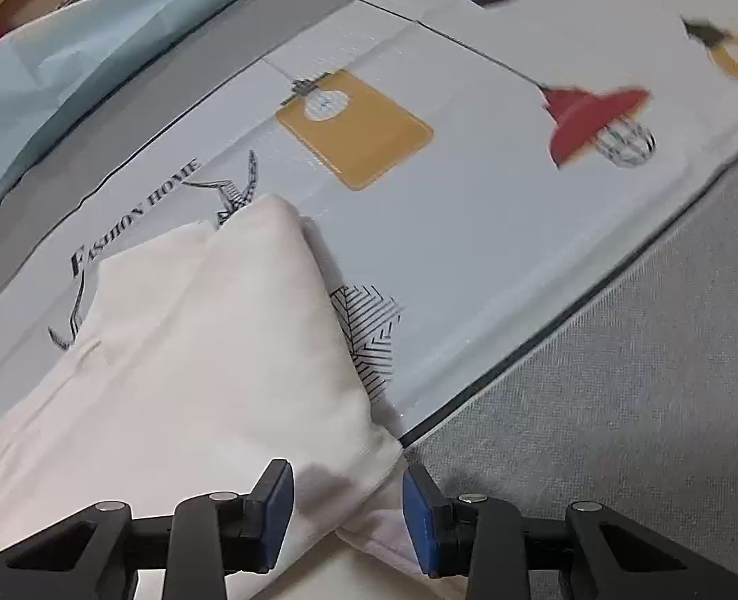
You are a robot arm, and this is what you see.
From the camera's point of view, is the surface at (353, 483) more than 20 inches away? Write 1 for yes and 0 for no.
0

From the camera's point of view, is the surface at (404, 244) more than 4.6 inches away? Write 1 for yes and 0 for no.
1

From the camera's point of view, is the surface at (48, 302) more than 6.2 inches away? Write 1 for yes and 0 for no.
1

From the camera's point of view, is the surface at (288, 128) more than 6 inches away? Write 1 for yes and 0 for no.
1

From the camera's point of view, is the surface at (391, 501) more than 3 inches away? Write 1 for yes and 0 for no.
1

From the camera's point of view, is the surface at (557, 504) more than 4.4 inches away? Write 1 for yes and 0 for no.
1

